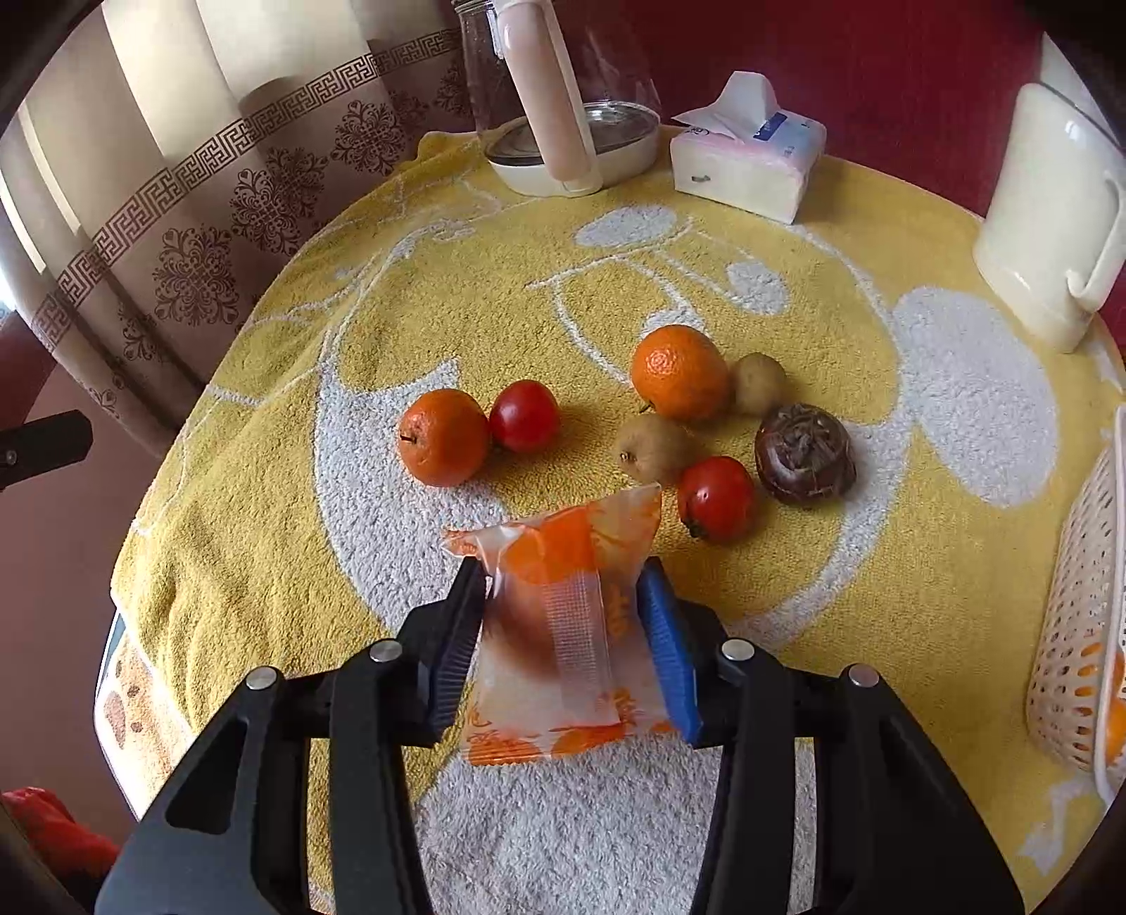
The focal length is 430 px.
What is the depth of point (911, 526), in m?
0.13
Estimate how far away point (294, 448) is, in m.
0.22
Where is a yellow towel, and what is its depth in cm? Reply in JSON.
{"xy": [295, 563], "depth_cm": 17.9}
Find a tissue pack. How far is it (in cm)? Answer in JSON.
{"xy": [745, 155], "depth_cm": 20.5}
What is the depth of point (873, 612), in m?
0.12
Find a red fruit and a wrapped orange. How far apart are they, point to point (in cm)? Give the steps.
Red fruit: at (524, 416), depth ~ 16.6 cm
Wrapped orange: at (563, 626), depth ~ 10.6 cm
Gap in the image plane ~ 6.1 cm
Depth gap = 16.6 - 10.6 = 6.0 cm
Total distance = sqrt(gap in the image plane**2 + depth gap**2) = sqrt(6.1**2 + 6.0**2) = 8.6 cm
